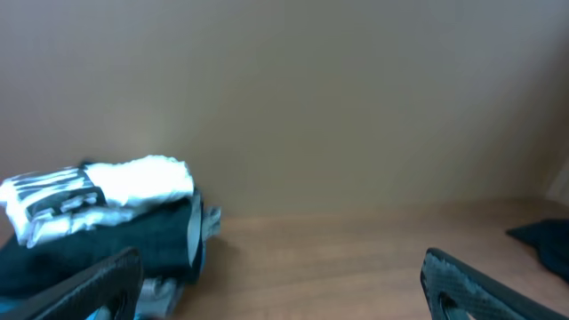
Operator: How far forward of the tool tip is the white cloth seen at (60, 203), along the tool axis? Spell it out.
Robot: twenty-two centimetres
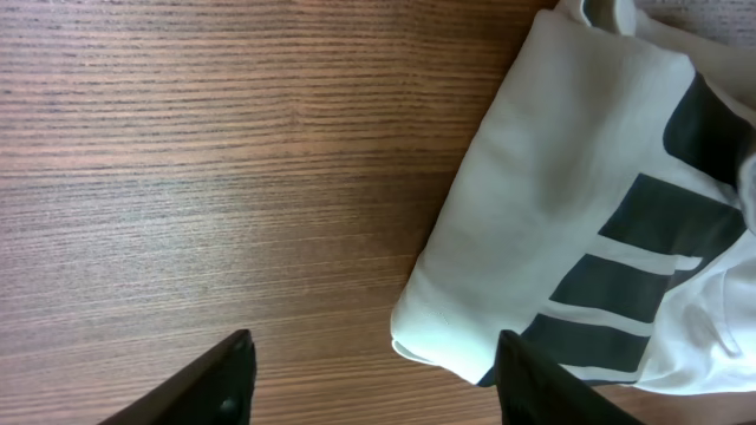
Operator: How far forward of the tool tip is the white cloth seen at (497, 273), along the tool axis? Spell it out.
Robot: six centimetres
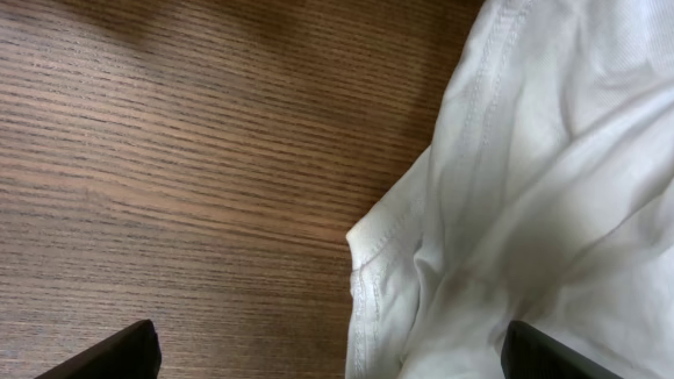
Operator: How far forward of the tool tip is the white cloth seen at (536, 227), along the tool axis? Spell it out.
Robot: four centimetres
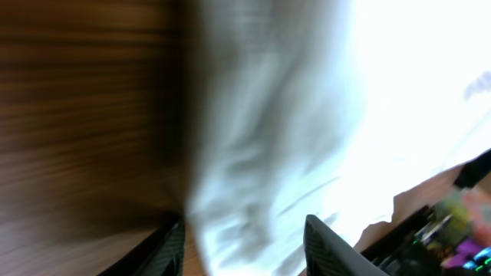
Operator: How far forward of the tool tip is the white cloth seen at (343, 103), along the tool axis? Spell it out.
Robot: four centimetres
